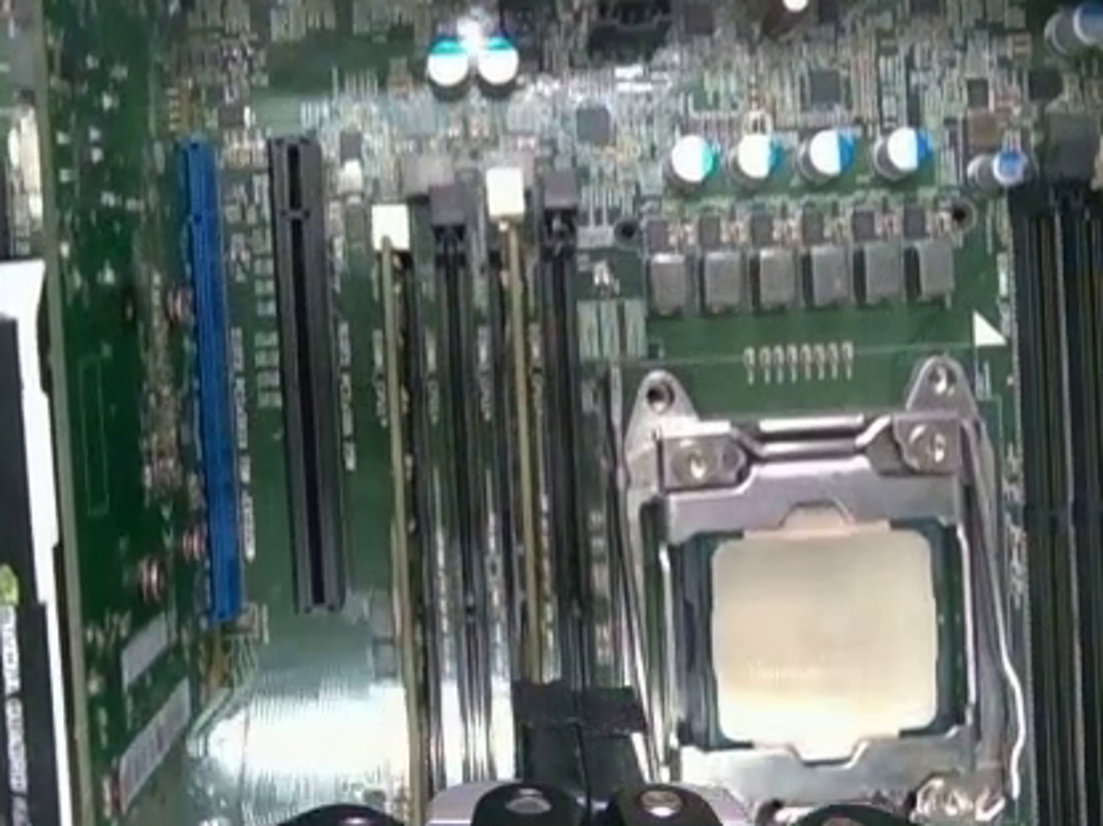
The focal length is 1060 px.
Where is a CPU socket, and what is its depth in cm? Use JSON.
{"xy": [819, 646], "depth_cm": 20.1}
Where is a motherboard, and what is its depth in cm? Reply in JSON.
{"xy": [689, 298], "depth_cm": 20.6}
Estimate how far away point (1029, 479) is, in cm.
20.9
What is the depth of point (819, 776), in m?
0.203
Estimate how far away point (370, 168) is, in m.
0.205
